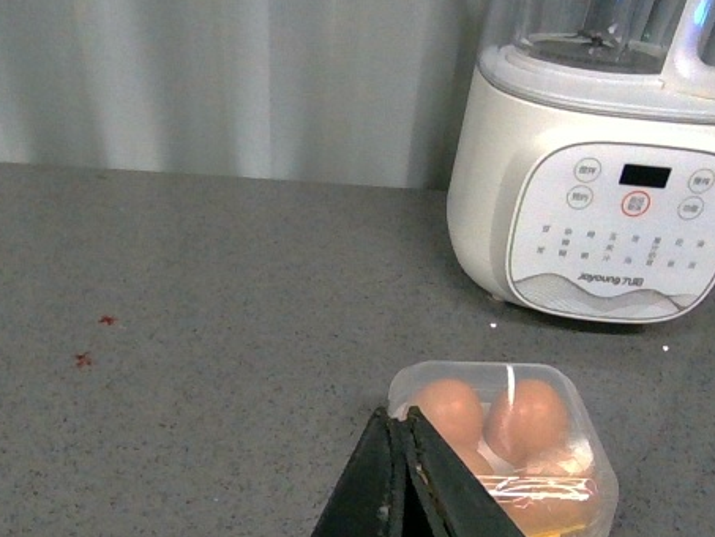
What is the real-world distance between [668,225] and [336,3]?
1.226ft

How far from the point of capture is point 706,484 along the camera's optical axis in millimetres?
362

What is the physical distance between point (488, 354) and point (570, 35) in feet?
0.847

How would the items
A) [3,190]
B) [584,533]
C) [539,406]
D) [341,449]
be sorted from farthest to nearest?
[3,190], [341,449], [539,406], [584,533]

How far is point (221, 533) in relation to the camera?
0.300m

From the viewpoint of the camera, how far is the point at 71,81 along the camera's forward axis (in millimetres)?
649

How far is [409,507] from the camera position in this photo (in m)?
0.079

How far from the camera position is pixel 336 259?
1.853 feet

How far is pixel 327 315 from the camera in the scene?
480 mm

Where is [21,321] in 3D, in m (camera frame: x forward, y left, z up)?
(0.441, 0.242, -0.038)

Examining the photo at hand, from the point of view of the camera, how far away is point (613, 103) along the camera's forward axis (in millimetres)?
417

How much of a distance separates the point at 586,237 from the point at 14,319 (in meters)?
0.408

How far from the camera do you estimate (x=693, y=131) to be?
1.357 feet

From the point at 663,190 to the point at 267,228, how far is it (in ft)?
1.140

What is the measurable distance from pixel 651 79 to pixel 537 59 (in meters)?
0.078

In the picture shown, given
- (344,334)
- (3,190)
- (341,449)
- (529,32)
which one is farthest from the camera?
(3,190)

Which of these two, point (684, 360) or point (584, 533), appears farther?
point (684, 360)

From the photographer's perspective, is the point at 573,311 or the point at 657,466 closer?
the point at 657,466

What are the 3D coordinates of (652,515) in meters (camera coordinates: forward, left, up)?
(0.338, -0.159, -0.133)

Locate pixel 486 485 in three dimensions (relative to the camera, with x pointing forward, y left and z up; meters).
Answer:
(0.265, -0.055, -0.092)

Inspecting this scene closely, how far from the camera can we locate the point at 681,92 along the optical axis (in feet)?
1.449

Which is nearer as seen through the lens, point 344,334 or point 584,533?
point 584,533
